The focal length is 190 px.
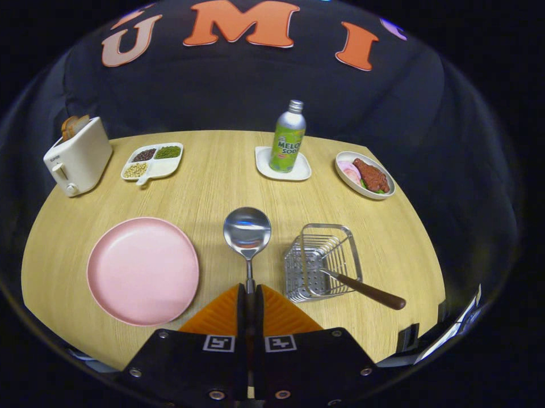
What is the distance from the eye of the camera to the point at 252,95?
538 millimetres

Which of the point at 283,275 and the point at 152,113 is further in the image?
the point at 152,113

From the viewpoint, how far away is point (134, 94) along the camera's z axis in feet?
1.458

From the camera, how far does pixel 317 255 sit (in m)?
0.297

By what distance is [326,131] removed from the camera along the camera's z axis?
687mm

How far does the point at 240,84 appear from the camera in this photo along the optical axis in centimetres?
49.5

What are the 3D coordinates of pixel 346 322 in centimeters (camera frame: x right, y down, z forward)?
(12.9, 21.6, 22.4)

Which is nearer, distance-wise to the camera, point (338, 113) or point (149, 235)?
point (149, 235)

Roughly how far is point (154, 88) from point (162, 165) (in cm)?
41.5

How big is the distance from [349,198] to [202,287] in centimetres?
38.5

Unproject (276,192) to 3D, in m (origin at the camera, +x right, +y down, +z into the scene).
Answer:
(0.008, -0.028, 0.405)

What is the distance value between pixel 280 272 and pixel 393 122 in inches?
31.91

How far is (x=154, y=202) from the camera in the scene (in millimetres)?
336

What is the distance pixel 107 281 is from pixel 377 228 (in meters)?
0.553

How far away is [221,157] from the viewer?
473mm

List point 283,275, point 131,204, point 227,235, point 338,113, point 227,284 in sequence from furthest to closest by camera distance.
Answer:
point 338,113, point 131,204, point 283,275, point 227,284, point 227,235

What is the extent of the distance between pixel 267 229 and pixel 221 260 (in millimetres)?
159

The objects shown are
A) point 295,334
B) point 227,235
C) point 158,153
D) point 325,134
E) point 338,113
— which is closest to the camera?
point 295,334

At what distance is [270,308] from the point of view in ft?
0.324

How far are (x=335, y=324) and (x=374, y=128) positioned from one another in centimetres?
80.0

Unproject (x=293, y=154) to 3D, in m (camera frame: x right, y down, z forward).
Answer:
(0.049, -0.127, 0.400)

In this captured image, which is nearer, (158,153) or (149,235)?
(149,235)

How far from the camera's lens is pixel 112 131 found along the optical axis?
566mm
